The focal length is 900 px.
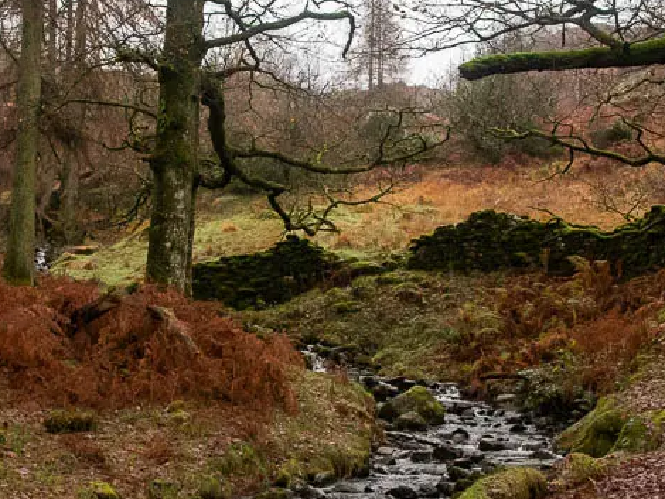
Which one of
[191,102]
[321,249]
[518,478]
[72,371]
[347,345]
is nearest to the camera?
[518,478]

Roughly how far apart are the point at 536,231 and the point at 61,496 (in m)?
14.9

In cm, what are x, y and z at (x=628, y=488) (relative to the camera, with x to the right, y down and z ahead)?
(226, 183, 714)

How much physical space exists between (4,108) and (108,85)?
7.21 m

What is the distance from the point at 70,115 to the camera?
18929mm

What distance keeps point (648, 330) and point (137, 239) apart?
15.4 m

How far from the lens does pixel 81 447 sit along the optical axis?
29.1 ft

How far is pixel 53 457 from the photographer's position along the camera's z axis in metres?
8.59

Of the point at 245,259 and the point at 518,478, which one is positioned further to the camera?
the point at 245,259

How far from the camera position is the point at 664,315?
45.1ft

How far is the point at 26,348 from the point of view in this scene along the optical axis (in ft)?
32.4

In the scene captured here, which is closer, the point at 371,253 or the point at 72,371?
the point at 72,371

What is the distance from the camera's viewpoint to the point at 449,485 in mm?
9834

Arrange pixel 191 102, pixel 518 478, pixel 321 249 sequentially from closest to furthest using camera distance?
pixel 518 478
pixel 191 102
pixel 321 249

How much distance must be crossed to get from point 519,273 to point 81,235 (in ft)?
48.8

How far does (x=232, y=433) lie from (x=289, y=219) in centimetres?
559

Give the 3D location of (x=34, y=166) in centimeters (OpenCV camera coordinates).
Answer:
(-450, -126, 1335)

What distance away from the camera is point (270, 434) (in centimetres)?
1063

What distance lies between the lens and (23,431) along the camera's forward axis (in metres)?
8.82

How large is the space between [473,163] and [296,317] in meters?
11.6

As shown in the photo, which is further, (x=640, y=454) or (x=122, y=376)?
(x=122, y=376)

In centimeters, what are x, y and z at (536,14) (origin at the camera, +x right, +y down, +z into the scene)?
(205, -237, 928)

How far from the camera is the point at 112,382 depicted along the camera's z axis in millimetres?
10254
